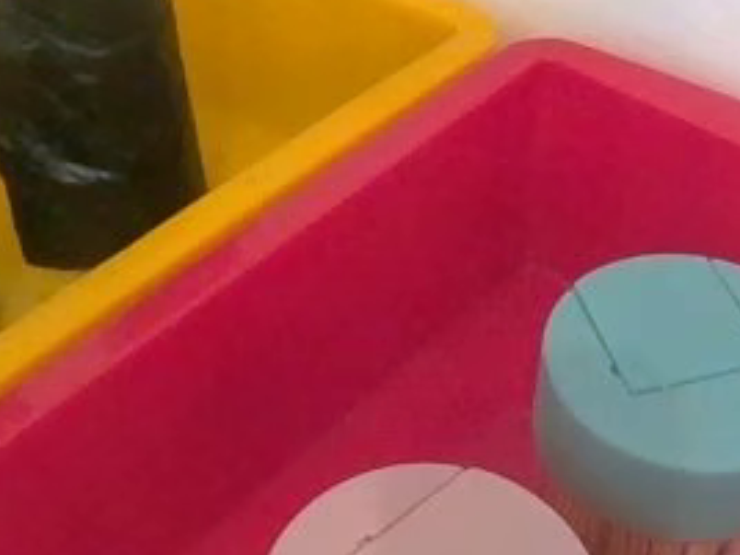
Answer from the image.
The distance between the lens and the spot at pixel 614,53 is 11.5in.
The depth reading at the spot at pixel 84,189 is 11.6in.
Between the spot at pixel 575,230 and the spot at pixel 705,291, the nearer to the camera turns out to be the spot at pixel 705,291.
